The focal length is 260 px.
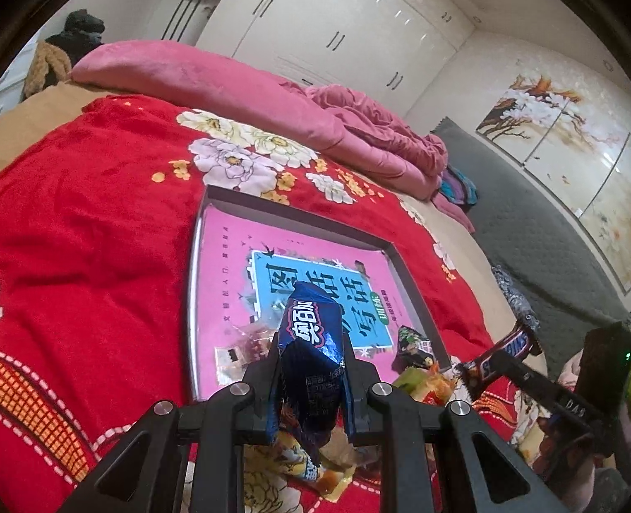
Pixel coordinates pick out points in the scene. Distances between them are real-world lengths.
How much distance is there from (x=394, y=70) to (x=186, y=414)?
10.090 feet

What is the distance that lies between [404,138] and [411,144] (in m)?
0.042

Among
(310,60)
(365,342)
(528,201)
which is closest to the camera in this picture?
(365,342)

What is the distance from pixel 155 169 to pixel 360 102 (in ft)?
2.982

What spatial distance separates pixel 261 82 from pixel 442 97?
250.7 centimetres

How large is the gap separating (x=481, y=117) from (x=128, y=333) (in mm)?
2614

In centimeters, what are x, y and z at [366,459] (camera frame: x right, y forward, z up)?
(3.7, 13.9, -14.5)

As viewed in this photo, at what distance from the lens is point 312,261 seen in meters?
0.312

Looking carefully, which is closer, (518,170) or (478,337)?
(478,337)

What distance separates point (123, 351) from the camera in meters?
0.131

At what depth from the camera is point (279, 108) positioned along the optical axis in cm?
56.4

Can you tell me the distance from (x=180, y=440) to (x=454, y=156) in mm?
2212

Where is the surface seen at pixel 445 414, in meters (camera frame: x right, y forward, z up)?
(0.042, 0.063, -0.050)

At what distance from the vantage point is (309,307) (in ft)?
0.349

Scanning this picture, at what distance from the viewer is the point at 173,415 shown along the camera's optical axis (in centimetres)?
5.9

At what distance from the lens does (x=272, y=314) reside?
0.750 feet

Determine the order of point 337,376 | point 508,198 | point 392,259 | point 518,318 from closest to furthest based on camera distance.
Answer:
point 337,376 → point 392,259 → point 518,318 → point 508,198

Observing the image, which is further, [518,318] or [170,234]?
[518,318]

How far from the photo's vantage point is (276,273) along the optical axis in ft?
0.882

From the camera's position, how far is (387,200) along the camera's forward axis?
60.6cm

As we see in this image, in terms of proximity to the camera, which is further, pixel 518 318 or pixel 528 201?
pixel 528 201

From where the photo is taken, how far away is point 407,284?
371mm

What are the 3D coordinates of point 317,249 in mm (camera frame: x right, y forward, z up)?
(3, 335, 9)
